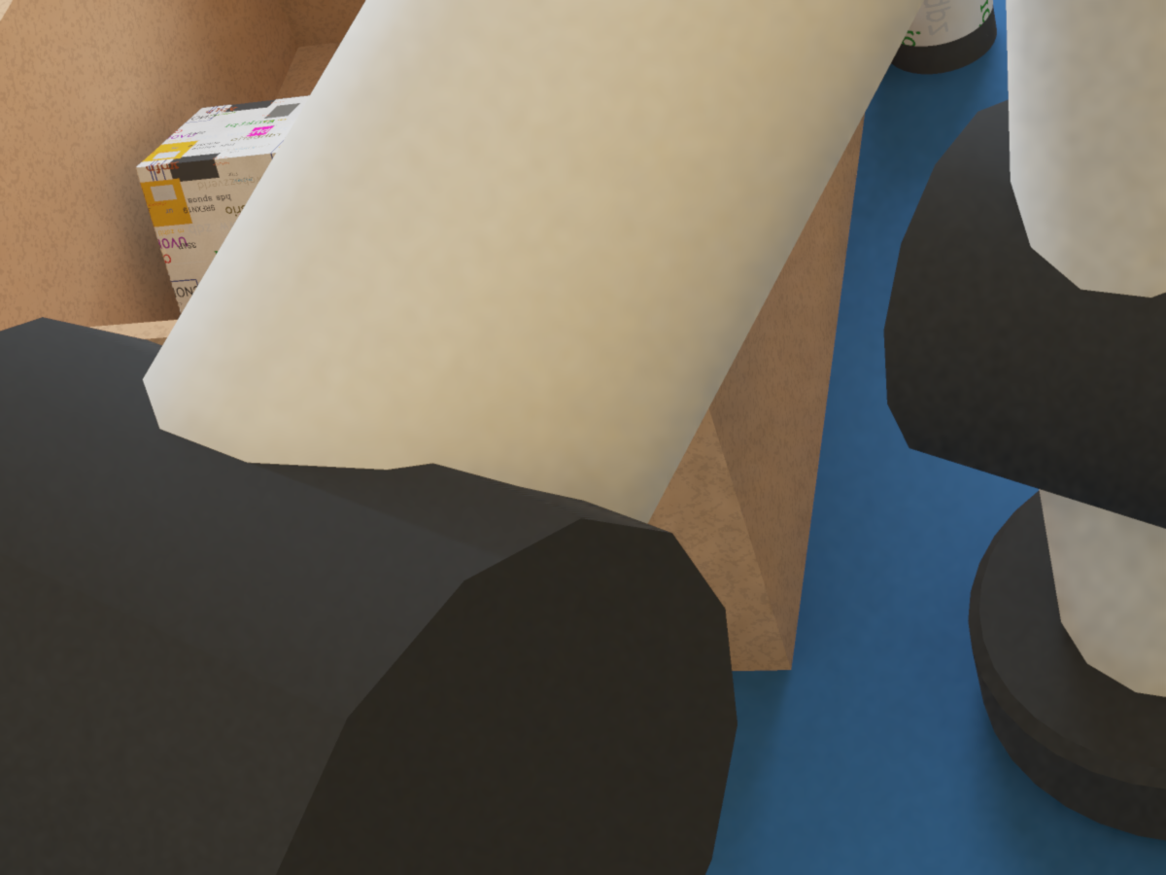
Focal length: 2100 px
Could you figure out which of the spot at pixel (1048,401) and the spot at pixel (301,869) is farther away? The spot at pixel (1048,401) is the farther one.
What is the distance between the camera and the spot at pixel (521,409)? Estimated at 0.297 meters.
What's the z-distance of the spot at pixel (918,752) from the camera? Maybe 0.663 meters.
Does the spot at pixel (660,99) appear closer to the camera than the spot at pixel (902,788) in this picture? Yes
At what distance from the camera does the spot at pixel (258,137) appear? About 0.852 meters.
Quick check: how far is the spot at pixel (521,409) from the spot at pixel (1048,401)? I get 0.264 meters.
